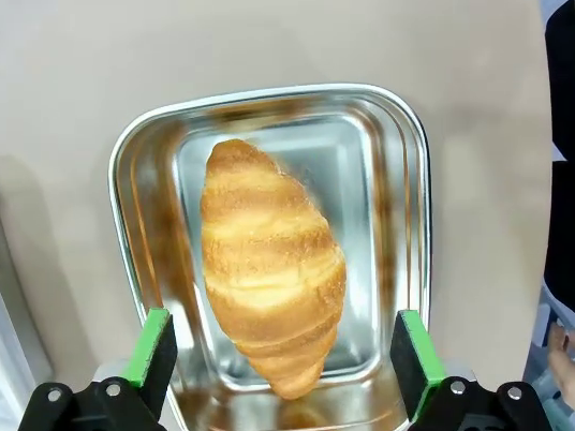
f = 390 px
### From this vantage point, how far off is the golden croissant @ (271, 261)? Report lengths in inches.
6.4 inches

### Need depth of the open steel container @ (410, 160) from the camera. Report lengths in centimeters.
15.6 centimeters

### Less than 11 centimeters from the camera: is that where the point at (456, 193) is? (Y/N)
N

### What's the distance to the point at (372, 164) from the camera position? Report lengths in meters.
0.192 meters

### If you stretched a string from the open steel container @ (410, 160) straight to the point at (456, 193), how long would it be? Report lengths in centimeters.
6.7 centimeters

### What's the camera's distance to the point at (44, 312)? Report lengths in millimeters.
225 millimeters

